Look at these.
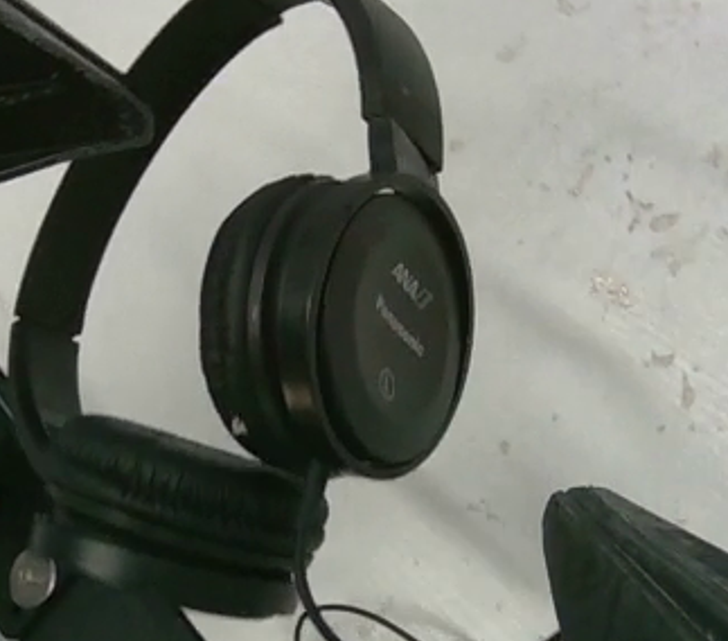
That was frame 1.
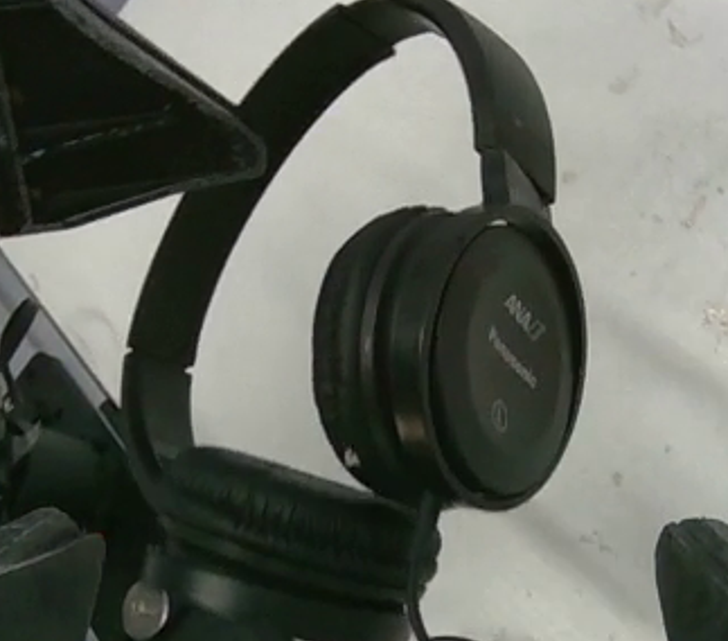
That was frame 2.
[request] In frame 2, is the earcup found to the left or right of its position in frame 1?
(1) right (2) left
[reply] 1
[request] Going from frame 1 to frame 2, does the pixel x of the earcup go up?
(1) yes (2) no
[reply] 1
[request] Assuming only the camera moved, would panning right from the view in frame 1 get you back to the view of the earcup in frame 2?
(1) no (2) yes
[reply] 1
